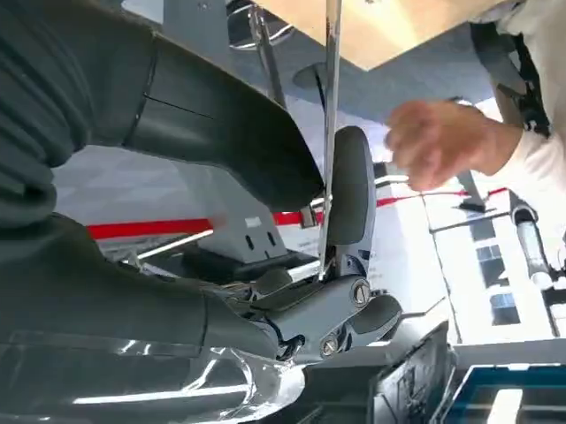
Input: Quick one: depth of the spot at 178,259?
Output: Depth: 50.6 in.
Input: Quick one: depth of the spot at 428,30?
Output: Depth: 20.3 in.
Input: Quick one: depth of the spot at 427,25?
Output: Depth: 19.7 in.
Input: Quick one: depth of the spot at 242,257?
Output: Depth: 47.4 in.
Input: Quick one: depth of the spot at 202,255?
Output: Depth: 50.3 in.
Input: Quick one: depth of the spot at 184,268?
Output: Depth: 49.8 in.
